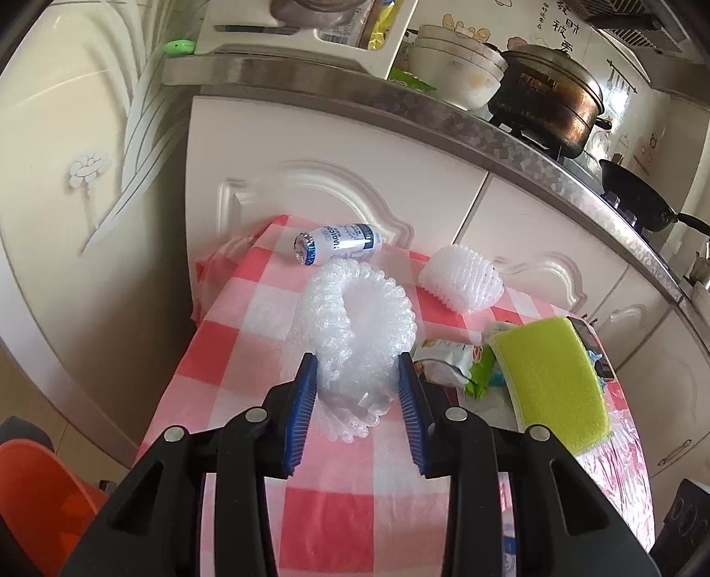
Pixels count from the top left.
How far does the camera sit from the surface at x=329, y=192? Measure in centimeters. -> About 34.5 cm.
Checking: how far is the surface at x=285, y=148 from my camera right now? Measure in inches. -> About 12.2 in.
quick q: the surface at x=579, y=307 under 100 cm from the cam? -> Yep.
